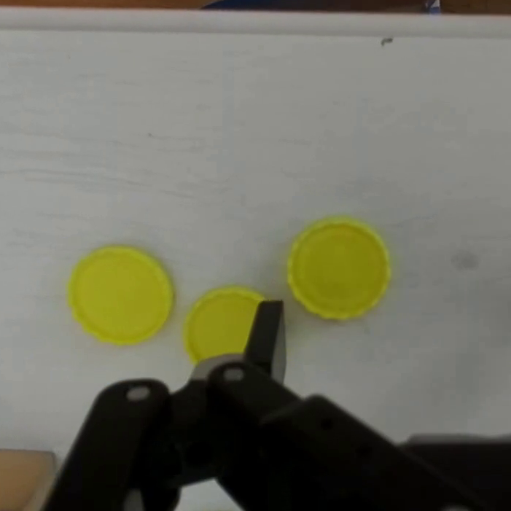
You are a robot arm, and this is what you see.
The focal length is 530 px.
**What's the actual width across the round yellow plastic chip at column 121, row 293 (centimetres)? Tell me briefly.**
Around 3.2 cm across.

